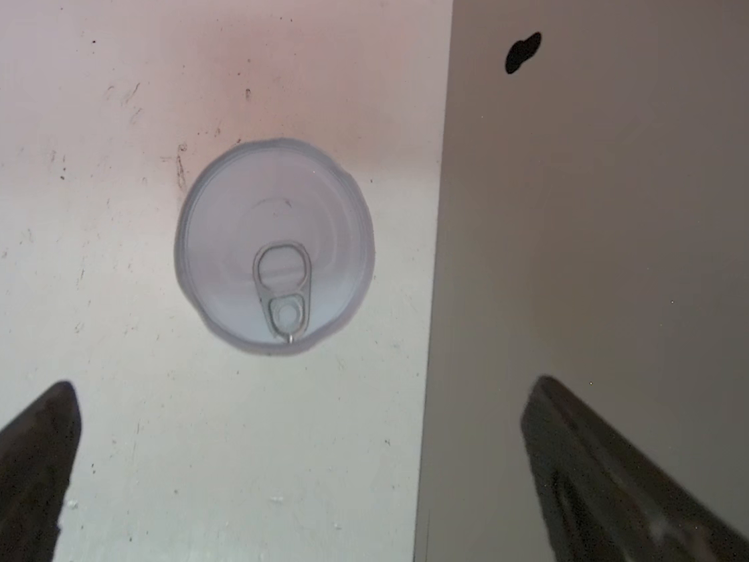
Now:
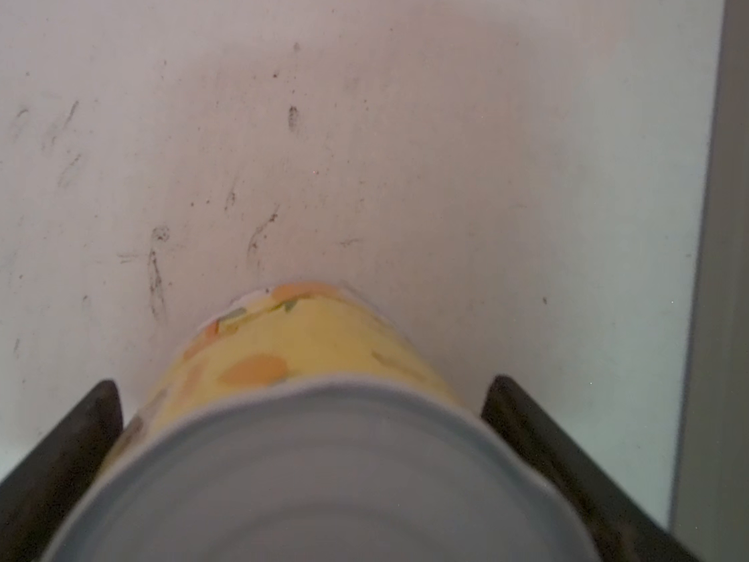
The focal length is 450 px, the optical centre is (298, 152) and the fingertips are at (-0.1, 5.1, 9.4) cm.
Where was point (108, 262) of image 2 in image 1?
[155, 161]
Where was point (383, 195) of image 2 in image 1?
[292, 131]
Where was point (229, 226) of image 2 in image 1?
[217, 144]
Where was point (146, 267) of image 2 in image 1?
[175, 164]
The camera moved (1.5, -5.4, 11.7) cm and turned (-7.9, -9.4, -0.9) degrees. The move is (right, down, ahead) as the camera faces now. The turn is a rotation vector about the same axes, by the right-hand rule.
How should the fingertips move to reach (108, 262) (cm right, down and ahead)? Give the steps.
Match in image 1: (155, 161)
Lens distortion: small
Corrected for the turn = (155, 161) rotated by (7.9, 9.4, 0.9) degrees = (233, 98)
Disparity in y = 98 − 262 = -164 px
Pixels from centre = 98 − 152 = -54 px
Depth = (focal length × move down − pixels from centre × move ahead) / disparity = (450 × (-5.4) − (-54) × 11.7) / (-164) = (-2430 − (-631.8)) / (-164) = -1798.2 / (-164) = 11.0 cm
Right of the camera ≈ -4.6 cm
Down from the camera ≈ 2.5 cm
Offset = (right, down, depth) − fingertips = (-4.6, 2.5, 11.0) − (-0.1, 5.1, 9.4) = (-4.5, -2.6, 1.6) cm
If I closed now, would that point be between the fingertips? no
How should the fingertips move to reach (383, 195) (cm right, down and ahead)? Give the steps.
Match in image 1: (292, 131)
Lens distortion: small
Corrected for the turn = (292, 131) rotated by (7.9, 9.4, 0.9) degrees = (368, 68)
Disparity in y = 68 − 195 = -127 px
Pixels from centre = 68 − 152 = -84 px
Depth = (focal length × move down − pixels from centre × move ahead) / disparity = (450 × (-5.4) − (-84) × 11.7) / (-127) = (-2430 − (-982.8)) / (-127) = -1447.2 / (-127) = 11.4 cm
Right of the camera = (x − centre x) × depth / focal length = (383 − 298) × 11.4 / 450 = 2.2 cm
Down from the camera = (y − centre y) × depth / focal length = (195 − 152) × 11.4 / 450 = 1.1 cm
Offset = (right, down, depth) − fingertips = (2.2, 1.1, 11.4) − (-0.1, 5.1, 9.4) = (2.3, -4.0, 2.0) cm
If I closed now, would that point be between the fingertips? no
